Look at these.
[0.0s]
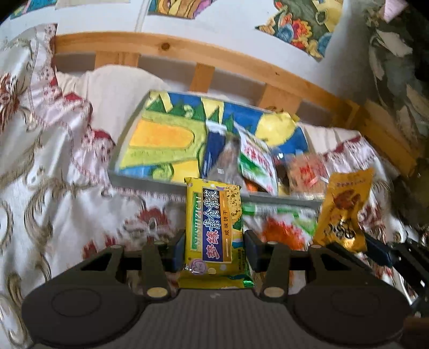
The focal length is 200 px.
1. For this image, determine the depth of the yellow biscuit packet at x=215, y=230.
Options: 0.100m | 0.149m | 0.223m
0.149m
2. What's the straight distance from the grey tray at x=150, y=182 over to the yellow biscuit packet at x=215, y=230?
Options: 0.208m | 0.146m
0.146m
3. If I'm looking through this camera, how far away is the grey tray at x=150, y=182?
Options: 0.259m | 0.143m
0.259m
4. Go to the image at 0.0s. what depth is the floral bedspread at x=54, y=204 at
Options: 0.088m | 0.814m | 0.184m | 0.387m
0.184m
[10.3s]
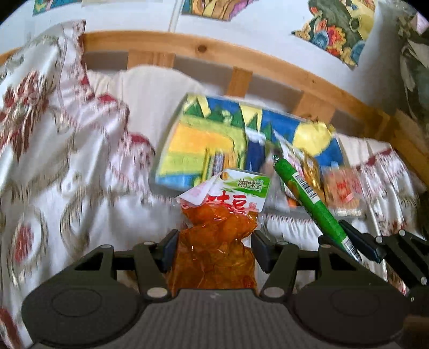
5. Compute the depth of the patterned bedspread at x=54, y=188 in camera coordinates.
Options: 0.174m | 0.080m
0.174m
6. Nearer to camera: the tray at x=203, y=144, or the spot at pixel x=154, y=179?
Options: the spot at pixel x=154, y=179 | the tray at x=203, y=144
the spot at pixel x=154, y=179
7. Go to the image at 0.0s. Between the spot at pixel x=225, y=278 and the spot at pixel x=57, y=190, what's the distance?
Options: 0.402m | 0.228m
0.228m
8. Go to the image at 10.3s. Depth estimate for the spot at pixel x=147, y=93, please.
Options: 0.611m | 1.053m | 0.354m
0.354m
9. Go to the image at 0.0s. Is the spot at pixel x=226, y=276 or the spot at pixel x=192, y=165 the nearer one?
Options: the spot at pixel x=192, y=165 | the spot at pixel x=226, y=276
the spot at pixel x=226, y=276
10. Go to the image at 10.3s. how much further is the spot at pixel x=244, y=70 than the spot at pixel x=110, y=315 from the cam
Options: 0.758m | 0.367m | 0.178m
0.367m
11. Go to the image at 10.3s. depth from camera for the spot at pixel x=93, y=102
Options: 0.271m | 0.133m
0.271m
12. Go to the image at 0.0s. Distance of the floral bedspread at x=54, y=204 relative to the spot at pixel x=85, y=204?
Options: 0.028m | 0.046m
0.046m
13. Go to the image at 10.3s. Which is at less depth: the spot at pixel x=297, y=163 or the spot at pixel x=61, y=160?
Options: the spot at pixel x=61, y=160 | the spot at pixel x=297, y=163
the spot at pixel x=61, y=160
